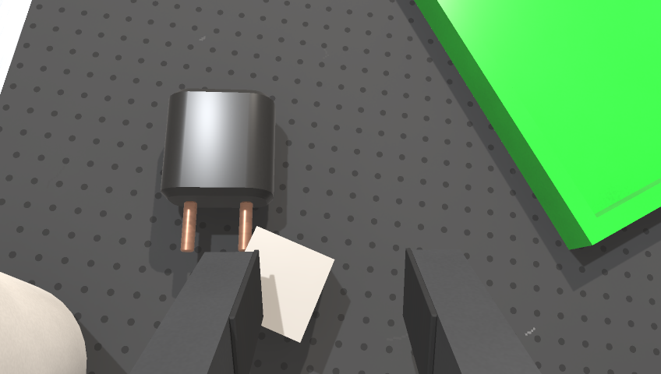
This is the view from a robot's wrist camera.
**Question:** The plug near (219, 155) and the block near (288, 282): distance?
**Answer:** 4.7 centimetres

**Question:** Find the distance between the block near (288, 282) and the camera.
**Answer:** 13.2 centimetres

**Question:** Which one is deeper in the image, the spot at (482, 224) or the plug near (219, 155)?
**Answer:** The spot at (482, 224)

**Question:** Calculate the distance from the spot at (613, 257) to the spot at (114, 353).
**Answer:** 18.6 centimetres

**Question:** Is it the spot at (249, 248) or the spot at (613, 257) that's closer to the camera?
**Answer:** The spot at (249, 248)

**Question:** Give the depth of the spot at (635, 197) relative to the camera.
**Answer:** 16.1 centimetres

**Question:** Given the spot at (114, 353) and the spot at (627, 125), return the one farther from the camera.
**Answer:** The spot at (627, 125)

